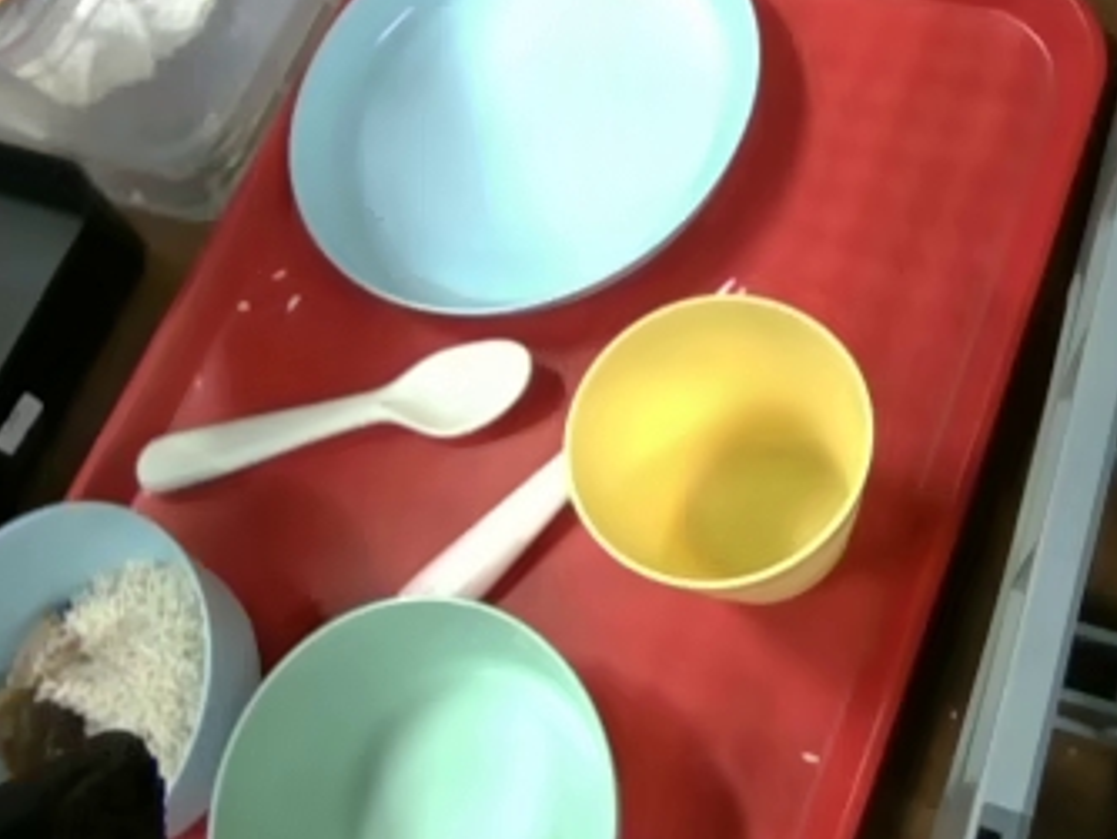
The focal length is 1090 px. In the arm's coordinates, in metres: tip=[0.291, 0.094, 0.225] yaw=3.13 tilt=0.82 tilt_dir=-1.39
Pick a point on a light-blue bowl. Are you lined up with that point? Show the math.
Light-blue bowl: pixel (21, 576)
Spot straight below the gripper: (842, 811)
Error right in the image ≈ -0.269 m
Error up in the image ≈ 0.071 m
Image right, in the arm's axes = (cos(yaw), sin(yaw)) = (cos(3.13), sin(3.13)) = (-1.000, 0.012)
Image up, in the arm's axes = (-sin(yaw), cos(yaw)) = (-0.012, -1.000)
Move = error right × image right + error up × image up = -0.269 × (-1.000, 0.012) + 0.071 × (-0.012, -1.000) = (0.268, -0.074) m
Goal = tip + move = (0.291, 0.094) + (0.268, -0.074) = (0.559, 0.020) m
Distance to move = √(0.268² + (-0.074)²) = 0.278 m
Lined up (within 0.02 m)? 0.278 ≥ 0.02, so no
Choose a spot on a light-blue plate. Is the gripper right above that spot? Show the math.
Light-blue plate: pixel (533, 75)
Spot straight below the gripper: (842, 811)
Error right in the image ≈ -0.107 m
Error up in the image ≈ 0.269 m
Image right, in the arm's axes = (cos(yaw), sin(yaw)) = (cos(3.13), sin(3.13)) = (-1.000, 0.012)
Image up, in the arm's axes = (-sin(yaw), cos(yaw)) = (-0.012, -1.000)
Move = error right × image right + error up × image up = -0.107 × (-1.000, 0.012) + 0.269 × (-0.012, -1.000) = (0.104, -0.270) m
Goal = tip + move = (0.291, 0.094) + (0.104, -0.270) = (0.395, -0.176) m
Distance to move = √(0.104² + (-0.270)²) = 0.289 m
Lined up (within 0.02 m)? 0.289 ≥ 0.02, so no
